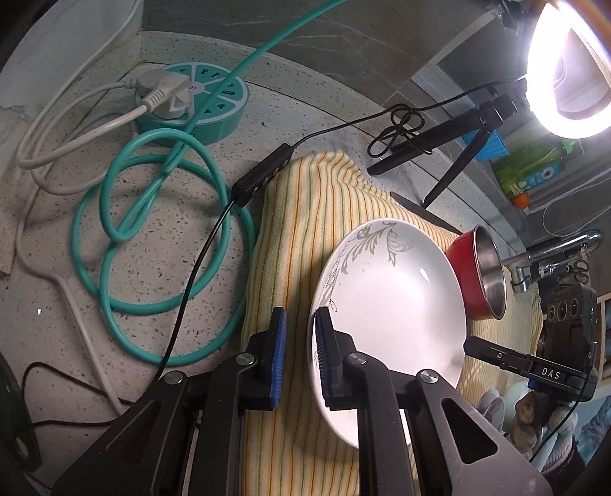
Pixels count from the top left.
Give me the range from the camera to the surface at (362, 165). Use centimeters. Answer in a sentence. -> From the lens, the surface at (362, 165) is about 27.5 cm away.
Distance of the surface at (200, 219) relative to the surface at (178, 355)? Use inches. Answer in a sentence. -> A straight line from the surface at (178, 355) to the surface at (200, 219) would be 4.0 in long.
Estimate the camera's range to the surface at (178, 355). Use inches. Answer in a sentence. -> In camera coordinates, the surface at (178, 355) has a depth of 5.2 in.
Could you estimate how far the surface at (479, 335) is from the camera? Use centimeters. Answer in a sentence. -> From the viewpoint of this photo, the surface at (479, 335) is 24.8 cm away.
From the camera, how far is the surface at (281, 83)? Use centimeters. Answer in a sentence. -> The range from the camera to the surface at (281, 83) is 24.0 cm.
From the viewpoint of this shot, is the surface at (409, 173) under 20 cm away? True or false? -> false
